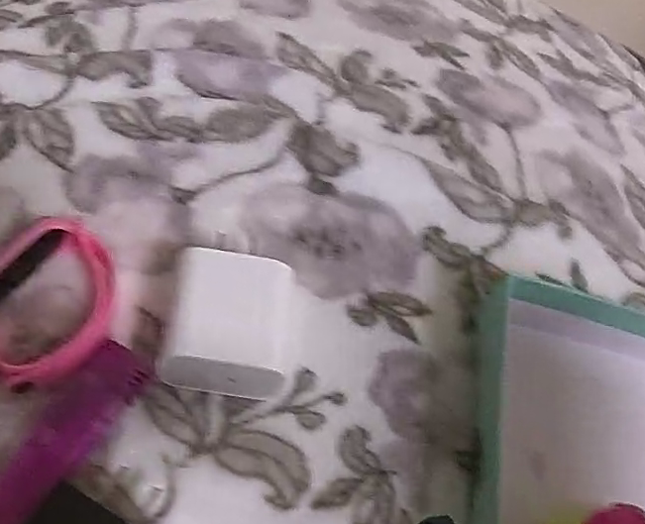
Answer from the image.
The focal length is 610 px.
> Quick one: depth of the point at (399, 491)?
20.5 cm.
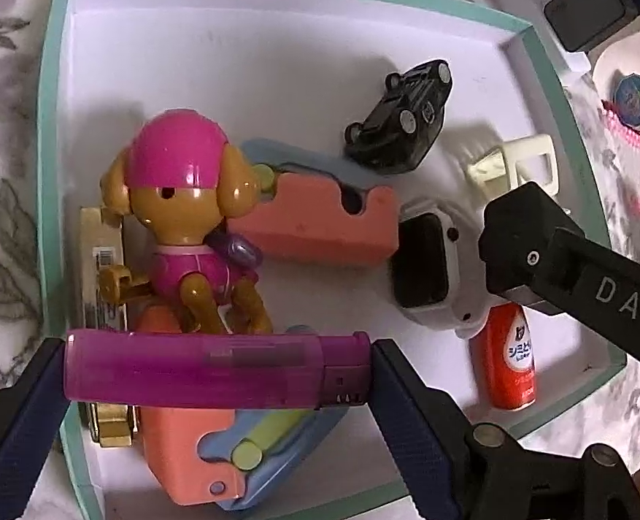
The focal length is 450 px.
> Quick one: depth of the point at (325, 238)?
16.5 cm.
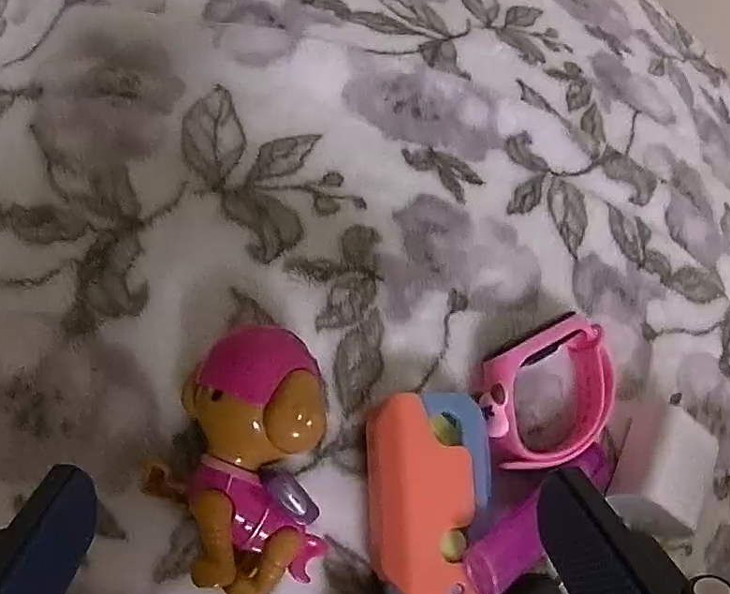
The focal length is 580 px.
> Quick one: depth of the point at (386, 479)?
17.0 cm.
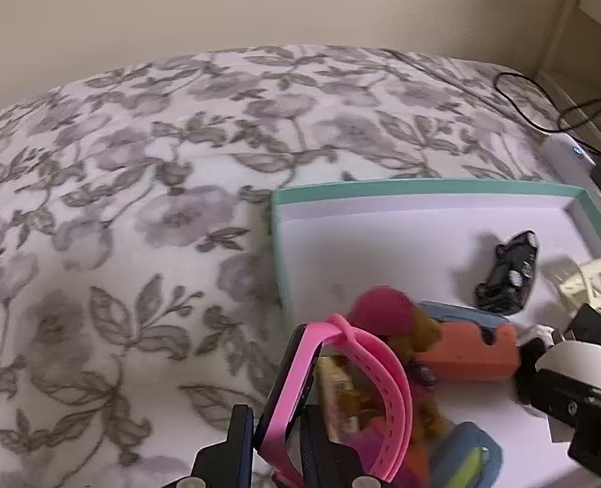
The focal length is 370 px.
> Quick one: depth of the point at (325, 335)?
11.6 cm.
